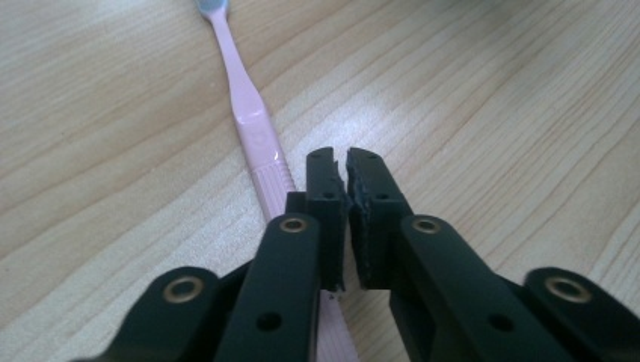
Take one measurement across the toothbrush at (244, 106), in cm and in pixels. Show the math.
Actual span ~ 1.2 cm
Opposite edges: (232, 110), (262, 101)
Span in pixels = sqrt((262 - 232)**2 + (110 - 101)**2) = 31 px
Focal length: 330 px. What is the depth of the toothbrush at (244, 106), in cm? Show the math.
Distance = focal length * actual span / span in pixels = 330 * 1.2 / 31 = 12.8 cm
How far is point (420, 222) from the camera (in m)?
0.075
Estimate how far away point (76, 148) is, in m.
0.113
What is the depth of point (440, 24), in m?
0.149
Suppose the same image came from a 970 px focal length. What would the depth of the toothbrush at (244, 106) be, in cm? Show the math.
Distance = focal length * actual span / span in pixels = 970 * 1.2 / 31 = 37.5 cm
